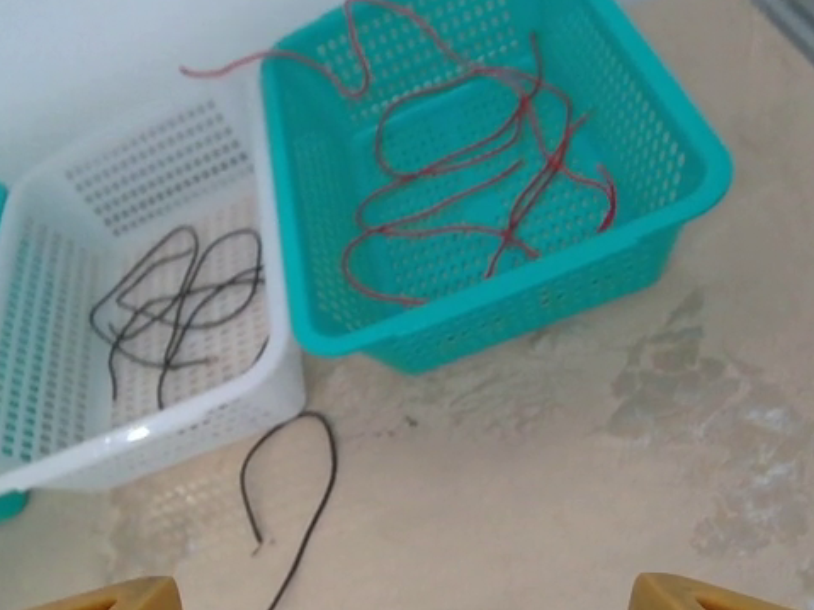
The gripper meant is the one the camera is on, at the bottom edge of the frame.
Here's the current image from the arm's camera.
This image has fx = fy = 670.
Q1. Please report the up or down distance, in the wrist camera image, between the gripper's pointing line and the teal basket @ column 650, row 138. Give it in meters.
A1. 0.011 m up

Q2. How far do I shift left or right to line up with the teal basket @ column 650, row 138?
A) 0.153 m to the left
B) 0.153 m to the right
A2. B

Q3. find the forward offset of the teal basket @ column 650, row 138 from the fingertips along the gripper's pointing direction
A) 0.372 m
B) 1.175 m
C) 0.661 m
A3. A

